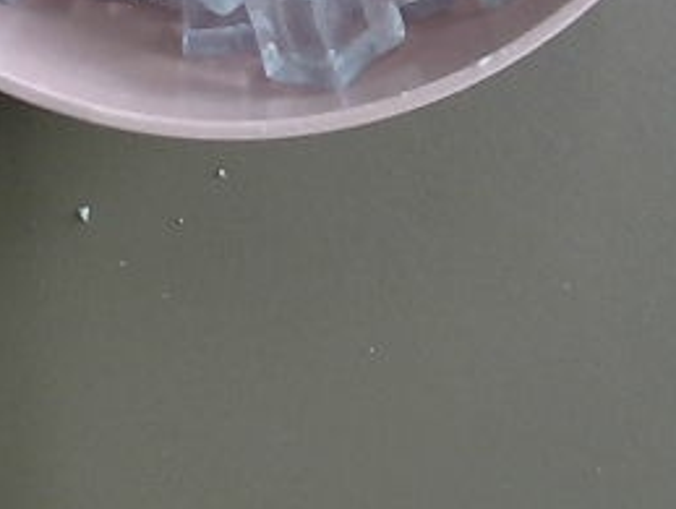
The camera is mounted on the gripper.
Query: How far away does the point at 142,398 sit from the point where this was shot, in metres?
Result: 0.326 metres
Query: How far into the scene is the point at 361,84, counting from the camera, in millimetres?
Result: 233 millimetres
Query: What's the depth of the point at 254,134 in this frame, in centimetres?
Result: 21.9 centimetres
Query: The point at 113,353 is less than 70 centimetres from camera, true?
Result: Yes
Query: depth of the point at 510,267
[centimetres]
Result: 33.0 centimetres
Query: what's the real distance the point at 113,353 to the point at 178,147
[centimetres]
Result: 5.8 centimetres
